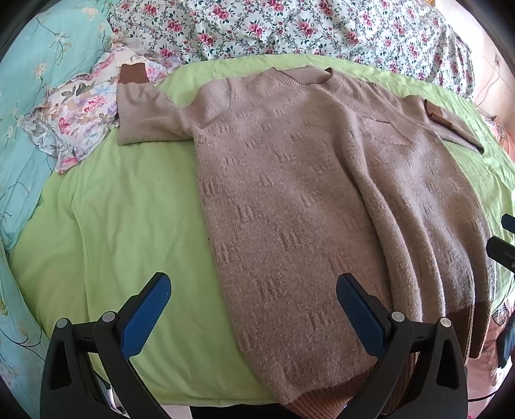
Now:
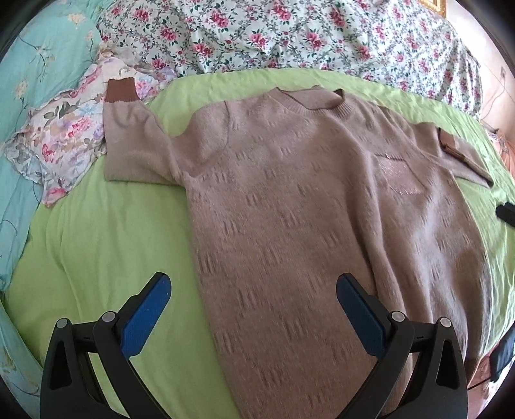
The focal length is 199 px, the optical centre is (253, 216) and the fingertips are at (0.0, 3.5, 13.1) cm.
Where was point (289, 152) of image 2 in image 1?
[282, 112]
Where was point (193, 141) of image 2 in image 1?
[199, 107]
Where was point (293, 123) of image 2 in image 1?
[286, 93]
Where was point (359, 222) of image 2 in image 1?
[345, 157]
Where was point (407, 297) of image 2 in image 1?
[398, 218]
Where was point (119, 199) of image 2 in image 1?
[132, 156]
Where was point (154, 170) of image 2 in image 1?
[166, 127]
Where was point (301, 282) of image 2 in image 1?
[294, 199]
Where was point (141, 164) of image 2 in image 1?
[154, 125]
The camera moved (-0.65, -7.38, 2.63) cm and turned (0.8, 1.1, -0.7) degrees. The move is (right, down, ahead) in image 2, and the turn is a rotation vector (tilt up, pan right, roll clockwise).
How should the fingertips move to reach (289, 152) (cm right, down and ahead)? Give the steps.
Match in image 1: (282, 112)
Lens distortion: too large to triangulate
Depth by eye ≈ 26.7 cm
Right of the camera ≈ 5.1 cm
Down from the camera ≈ -9.0 cm
From the fingertips = (right, down, depth) − fingertips = (5.1, -9.0, 26.7) − (0.0, 3.5, 13.1) = (5.1, -12.5, 13.6) cm
Between the fingers? no
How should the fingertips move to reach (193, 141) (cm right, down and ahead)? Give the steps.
Match in image 1: (199, 107)
Lens distortion: too large to triangulate
Depth by eye ≈ 28.3 cm
Right of the camera ≈ -9.3 cm
Down from the camera ≈ -11.5 cm
From the fingertips = (right, down, depth) − fingertips = (-9.3, -11.5, 28.3) − (0.0, 3.5, 13.1) = (-9.3, -15.0, 15.2) cm
Between the fingers? no
